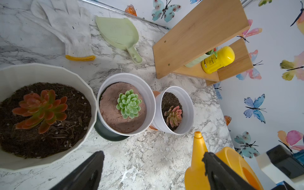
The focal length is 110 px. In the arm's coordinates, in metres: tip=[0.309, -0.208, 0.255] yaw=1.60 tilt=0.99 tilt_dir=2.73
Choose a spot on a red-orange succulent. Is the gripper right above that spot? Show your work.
Red-orange succulent: at (41, 110)
Going straight down, the gripper lands at: (104, 148)
Gap right in the picture ≈ -0.118 m
Gap up in the picture ≈ 0.056 m
Picture right, in the arm's axes = (cos(yaw), sin(yaw)) = (cos(1.60), sin(1.60)) = (-0.029, 1.000)
Picture up, in the arm's axes = (-sin(yaw), cos(yaw)) = (-1.000, -0.029)
Move = gap right * picture right + gap up * picture up = -0.118 * (-0.029, 1.000) + 0.056 * (-1.000, -0.029) = (-0.053, -0.120) m
Target = tip + move = (0.309, -0.208) + (-0.053, -0.120) = (0.256, -0.328) m
Length of the move = sqrt((-0.053)^2 + (-0.120)^2) = 0.131 m
Lined up (within 0.02 m)? 0.131 >= 0.02, so no
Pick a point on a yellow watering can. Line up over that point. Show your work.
Yellow watering can: at (196, 158)
Going straight down, the gripper lands at: (104, 148)
Gap right in the picture ≈ 0.162 m
Gap up in the picture ≈ -0.017 m
Picture right, in the arm's axes = (cos(yaw), sin(yaw)) = (cos(1.60), sin(1.60)) = (-0.029, 1.000)
Picture up, in the arm's axes = (-sin(yaw), cos(yaw)) = (-1.000, -0.029)
Move = gap right * picture right + gap up * picture up = 0.162 * (-0.029, 1.000) + (-0.017) * (-1.000, -0.029) = (0.012, 0.162) m
Target = tip + move = (0.309, -0.208) + (0.012, 0.162) = (0.321, -0.046) m
Length of the move = sqrt(0.012^2 + 0.162^2) = 0.162 m
Lined up before the move (within 0.02 m)? 0.162 >= 0.02, so no
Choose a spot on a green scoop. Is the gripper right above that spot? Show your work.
Green scoop: at (120, 34)
Going straight down, the gripper lands at: (104, 148)
Gap right in the picture ≈ -0.006 m (measured parallel to the ground, though from here the point appears right of the landing spot)
Gap up in the picture ≈ 0.367 m
Picture right, in the arm's axes = (cos(yaw), sin(yaw)) = (cos(1.60), sin(1.60)) = (-0.029, 1.000)
Picture up, in the arm's axes = (-sin(yaw), cos(yaw)) = (-1.000, -0.029)
Move = gap right * picture right + gap up * picture up = -0.006 * (-0.029, 1.000) + 0.367 * (-1.000, -0.029) = (-0.367, -0.017) m
Target = tip + move = (0.309, -0.208) + (-0.367, -0.017) = (-0.058, -0.225) m
Length of the move = sqrt((-0.367)^2 + (-0.017)^2) = 0.367 m
Lined up (within 0.02 m)? 0.367 >= 0.02, so no
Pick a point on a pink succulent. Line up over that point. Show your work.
Pink succulent: at (173, 116)
Going straight down, the gripper lands at: (104, 148)
Gap right in the picture ≈ 0.157 m
Gap up in the picture ≈ 0.079 m
Picture right, in the arm's axes = (cos(yaw), sin(yaw)) = (cos(1.60), sin(1.60)) = (-0.029, 1.000)
Picture up, in the arm's axes = (-sin(yaw), cos(yaw)) = (-1.000, -0.029)
Move = gap right * picture right + gap up * picture up = 0.157 * (-0.029, 1.000) + 0.079 * (-1.000, -0.029) = (-0.084, 0.155) m
Target = tip + move = (0.309, -0.208) + (-0.084, 0.155) = (0.225, -0.053) m
Length of the move = sqrt((-0.084)^2 + 0.155^2) = 0.176 m
Lined up before the move (within 0.02 m)? 0.176 >= 0.02, so no
